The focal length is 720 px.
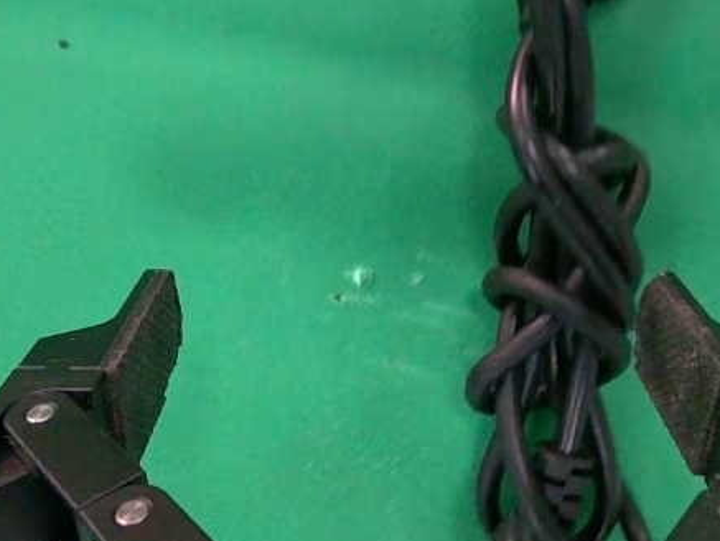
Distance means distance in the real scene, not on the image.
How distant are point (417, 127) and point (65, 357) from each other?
0.375 feet

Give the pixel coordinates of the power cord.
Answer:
(564, 264)

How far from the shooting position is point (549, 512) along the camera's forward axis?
0.559 ft

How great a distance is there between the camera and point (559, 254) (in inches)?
6.63

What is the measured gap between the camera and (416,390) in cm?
20.9

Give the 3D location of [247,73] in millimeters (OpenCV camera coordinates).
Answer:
(-32, -56, 202)

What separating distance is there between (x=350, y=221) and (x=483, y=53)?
0.059 meters

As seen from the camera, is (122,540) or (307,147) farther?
(307,147)

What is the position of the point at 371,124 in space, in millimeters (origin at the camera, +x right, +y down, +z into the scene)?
(3, -41, 200)

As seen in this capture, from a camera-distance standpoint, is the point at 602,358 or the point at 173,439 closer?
the point at 602,358

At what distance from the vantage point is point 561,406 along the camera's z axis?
0.581ft

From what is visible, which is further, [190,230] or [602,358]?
[190,230]

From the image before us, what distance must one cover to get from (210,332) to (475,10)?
119 millimetres

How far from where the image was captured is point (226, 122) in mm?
205

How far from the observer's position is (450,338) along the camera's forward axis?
0.206m

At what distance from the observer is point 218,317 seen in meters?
0.213

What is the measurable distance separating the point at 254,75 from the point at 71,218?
70mm

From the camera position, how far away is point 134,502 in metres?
0.091
